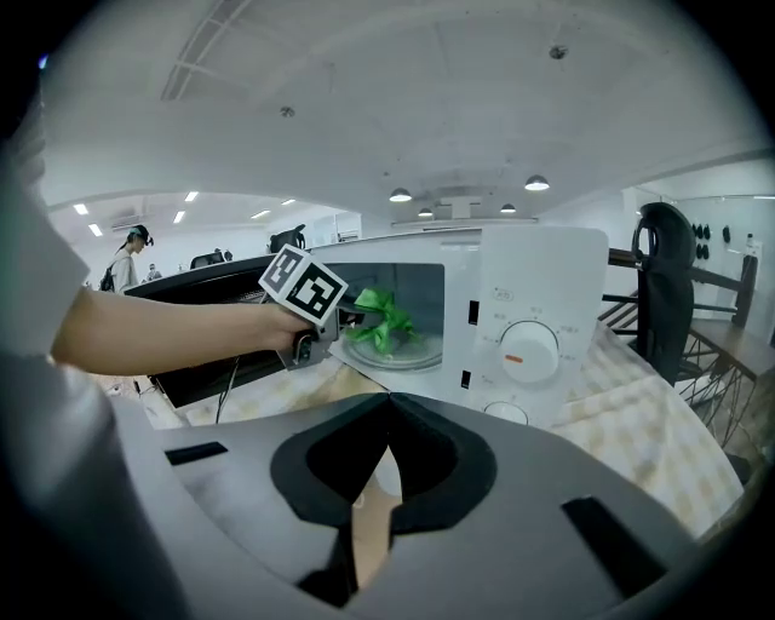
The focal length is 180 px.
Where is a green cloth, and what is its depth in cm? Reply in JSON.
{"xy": [372, 298], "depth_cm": 33.8}
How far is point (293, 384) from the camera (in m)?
0.328
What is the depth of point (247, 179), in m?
2.338
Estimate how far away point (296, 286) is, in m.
0.193
